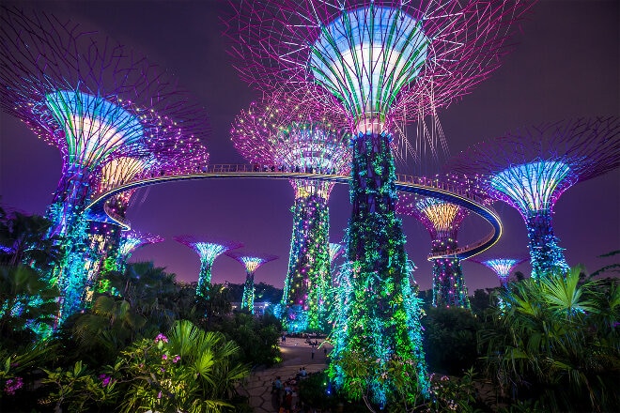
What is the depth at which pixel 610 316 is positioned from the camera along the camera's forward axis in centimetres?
638

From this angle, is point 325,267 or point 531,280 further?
point 325,267

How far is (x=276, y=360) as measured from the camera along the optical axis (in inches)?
707

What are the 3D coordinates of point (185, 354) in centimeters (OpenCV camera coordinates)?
(-293, 348, 718)

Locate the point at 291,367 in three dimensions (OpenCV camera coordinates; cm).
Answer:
(-106, 930, 1759)

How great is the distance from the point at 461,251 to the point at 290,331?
21103mm

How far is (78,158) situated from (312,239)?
57.8 feet

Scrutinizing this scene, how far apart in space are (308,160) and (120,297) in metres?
18.7

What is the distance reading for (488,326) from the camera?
33.1 feet

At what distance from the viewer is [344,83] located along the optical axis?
41.1 feet

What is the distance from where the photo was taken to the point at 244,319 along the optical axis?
21.0 meters

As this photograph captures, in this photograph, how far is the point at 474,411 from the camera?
576 centimetres

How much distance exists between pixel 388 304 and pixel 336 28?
35.9 feet

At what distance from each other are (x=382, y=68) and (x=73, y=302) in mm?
19083

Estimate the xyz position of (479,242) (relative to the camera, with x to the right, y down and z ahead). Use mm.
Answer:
(19410, 4140, 34875)

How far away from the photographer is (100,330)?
902cm

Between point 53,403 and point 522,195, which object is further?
point 522,195

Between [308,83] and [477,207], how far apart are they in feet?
71.0

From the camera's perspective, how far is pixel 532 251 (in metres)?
21.7

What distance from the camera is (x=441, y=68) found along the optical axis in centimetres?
1323

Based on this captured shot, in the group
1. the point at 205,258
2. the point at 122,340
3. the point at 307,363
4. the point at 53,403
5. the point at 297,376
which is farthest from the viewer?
the point at 205,258

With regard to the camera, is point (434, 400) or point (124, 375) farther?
point (124, 375)

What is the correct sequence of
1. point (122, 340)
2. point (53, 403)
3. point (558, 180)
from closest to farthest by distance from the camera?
point (53, 403) < point (122, 340) < point (558, 180)
